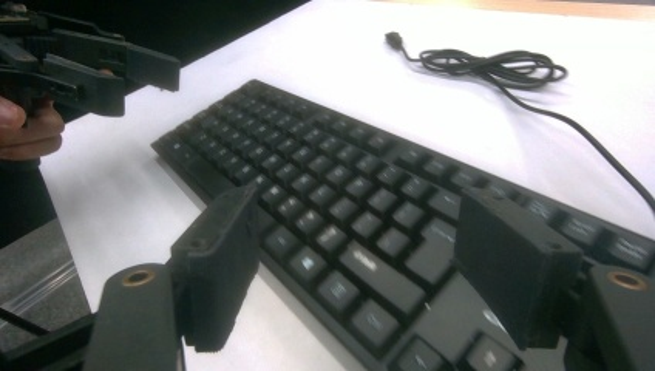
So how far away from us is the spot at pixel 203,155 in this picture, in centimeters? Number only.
28.7
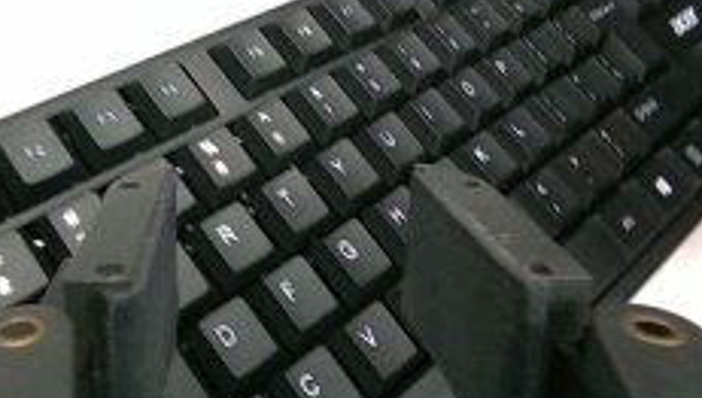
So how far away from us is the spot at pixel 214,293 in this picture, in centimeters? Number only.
14.5
